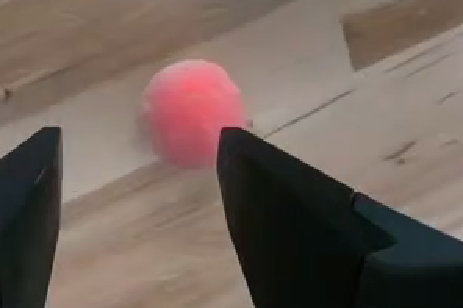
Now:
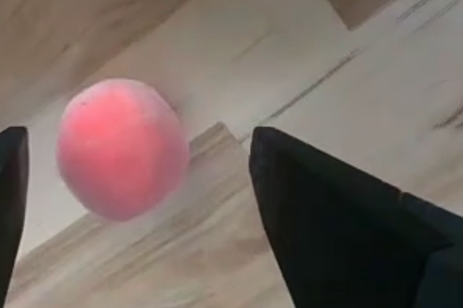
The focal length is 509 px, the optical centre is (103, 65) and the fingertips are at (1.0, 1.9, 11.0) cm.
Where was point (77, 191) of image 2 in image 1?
[160, 140]
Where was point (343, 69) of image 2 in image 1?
[342, 99]
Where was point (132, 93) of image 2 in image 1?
[216, 72]
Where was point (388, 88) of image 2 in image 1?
[365, 121]
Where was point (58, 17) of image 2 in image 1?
[164, 1]
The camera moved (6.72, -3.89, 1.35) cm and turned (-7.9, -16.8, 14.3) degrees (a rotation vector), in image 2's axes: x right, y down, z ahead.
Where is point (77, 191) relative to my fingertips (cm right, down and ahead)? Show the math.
Same point in image 1: (160, 140)
Lens distortion: small
Corrected for the turn = (160, 140) rotated by (7.9, 16.8, -14.3) degrees = (328, 36)
Disparity in x = 328 − 77 = 251 px
Pixels from centre = 328 − 103 = 225 px
Depth = (focal length × move right − pixels from centre × move ahead) / disparity = (509 × 6.72 − 225 × 1.35) / 251 = (3420.48 − 303.75) / 251 = 3116.73 / 251 = 12.4 cm
Right of the camera = (x − centre x) × depth / focal length = (77 − 103) × 12.4 / 509 = -0.6 cm
Down from the camera = (y − centre y) × depth / focal length = (191 − 65) × 12.4 / 509 = 3.1 cm
From the fingertips = (right, down, depth) − fingertips = (-0.6, 3.1, 12.4) − (1.0, 1.9, 11.0) = (-1.6, 1.2, 1.4) cm
Would closing now pinch that exact spot? maybe
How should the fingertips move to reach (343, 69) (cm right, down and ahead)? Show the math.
Same point in image 1: (342, 99)
Lens distortion: small
Corrected for the turn = (342, 99) rotated by (7.9, 16.8, -14.3) degrees = (554, -67)
Disparity in x = 554 − 343 = 211 px
Pixels from centre = 554 − 103 = 451 px
Depth = (focal length × move right − pixels from centre × move ahead) / disparity = (509 × 6.72 − 451 × 1.35) / 211 = (3420.48 − 608.85) / 211 = 2811.63 / 211 = 13.3 cm
Right of the camera = (x − centre x) × depth / focal length = (343 − 103) × 13.3 / 509 = 6.3 cm
Down from the camera = (y − centre y) × depth / focal length = (69 − 65) × 13.3 / 509 = 0.1 cm
From the fingertips = (right, down, depth) − fingertips = (6.3, 0.1, 13.3) − (1.0, 1.9, 11.0) = (5.3, -1.8, 2.3) cm
Would closing now pinch that exact spot? no
